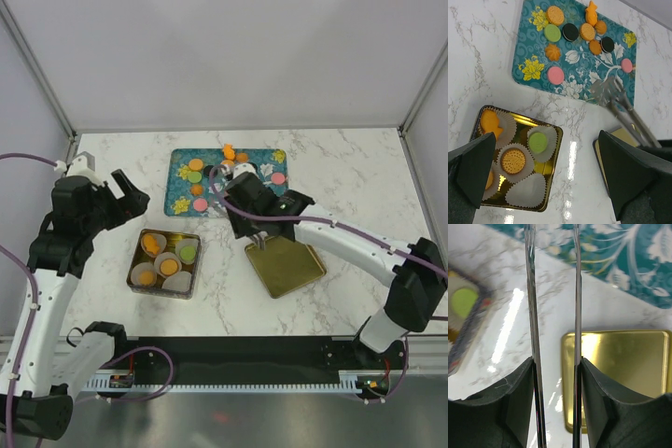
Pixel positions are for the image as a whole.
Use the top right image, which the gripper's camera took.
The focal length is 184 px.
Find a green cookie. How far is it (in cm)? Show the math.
Location: (538, 141)
Edge pixels: (537, 132), (537, 153)
Span in pixels = 153 - 132 = 21 px
Real span ~ 4.6 cm
Distance from the camera = focal length * real span / span in pixels = 184 * 4.6 / 21 = 40.3 cm
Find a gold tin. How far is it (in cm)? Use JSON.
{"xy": [551, 173], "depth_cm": 37.6}
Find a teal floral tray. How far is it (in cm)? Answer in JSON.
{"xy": [582, 70], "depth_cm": 48.4}
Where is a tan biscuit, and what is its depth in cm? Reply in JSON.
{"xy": [513, 161], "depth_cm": 36.7}
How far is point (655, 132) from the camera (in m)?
0.605
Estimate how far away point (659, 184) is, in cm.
6.7
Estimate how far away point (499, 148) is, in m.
0.348
